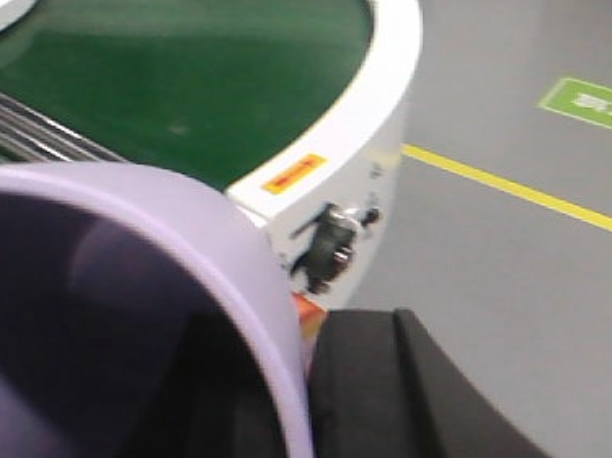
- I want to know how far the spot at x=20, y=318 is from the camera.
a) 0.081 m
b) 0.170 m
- b)
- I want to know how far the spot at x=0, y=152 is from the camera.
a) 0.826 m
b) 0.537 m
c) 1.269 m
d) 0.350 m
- a)
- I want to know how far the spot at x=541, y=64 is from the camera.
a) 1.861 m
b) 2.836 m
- b)
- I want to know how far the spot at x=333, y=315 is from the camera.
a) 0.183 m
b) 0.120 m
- b)
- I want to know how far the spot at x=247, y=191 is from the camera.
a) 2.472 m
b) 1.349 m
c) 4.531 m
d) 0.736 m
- d)
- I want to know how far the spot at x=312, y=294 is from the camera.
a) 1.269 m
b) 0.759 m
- b)
